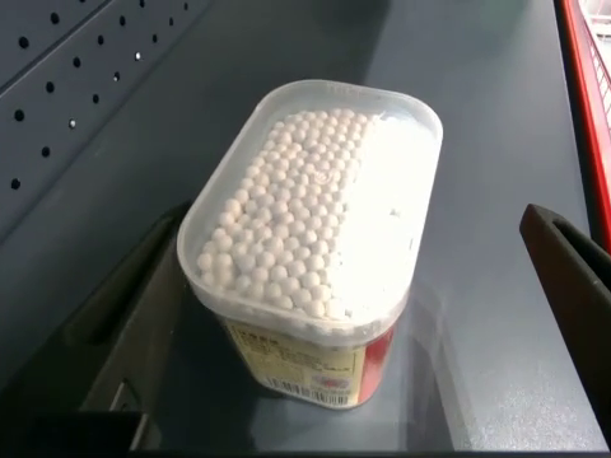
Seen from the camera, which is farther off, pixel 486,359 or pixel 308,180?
pixel 486,359
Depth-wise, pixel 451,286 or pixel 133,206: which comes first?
pixel 451,286
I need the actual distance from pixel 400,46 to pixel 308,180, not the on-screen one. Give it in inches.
around 9.3 inches
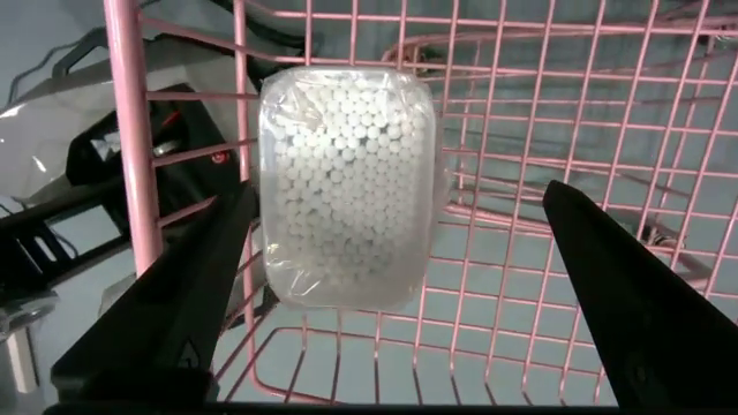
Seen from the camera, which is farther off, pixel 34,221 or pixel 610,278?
pixel 34,221
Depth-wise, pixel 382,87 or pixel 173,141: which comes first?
pixel 382,87
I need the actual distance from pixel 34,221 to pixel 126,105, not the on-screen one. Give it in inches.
around 18.9 inches
